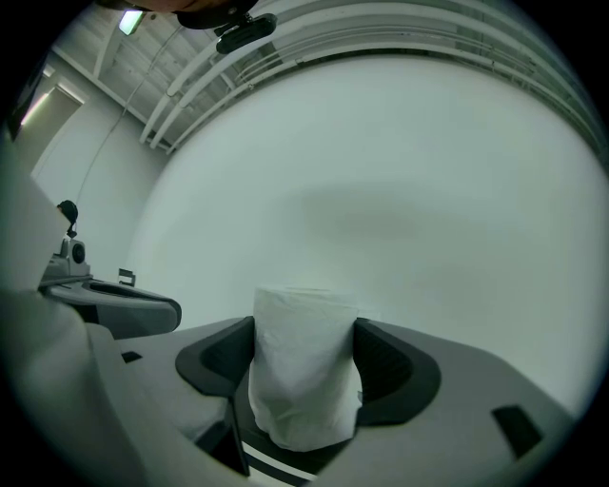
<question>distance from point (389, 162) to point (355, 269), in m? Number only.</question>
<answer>0.168</answer>
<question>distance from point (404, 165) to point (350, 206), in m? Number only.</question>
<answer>0.111</answer>
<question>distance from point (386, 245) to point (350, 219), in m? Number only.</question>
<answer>0.054</answer>
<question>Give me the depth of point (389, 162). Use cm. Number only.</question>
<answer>18.0</answer>
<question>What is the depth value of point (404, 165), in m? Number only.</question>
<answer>0.171</answer>
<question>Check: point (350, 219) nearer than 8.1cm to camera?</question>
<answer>No.</answer>
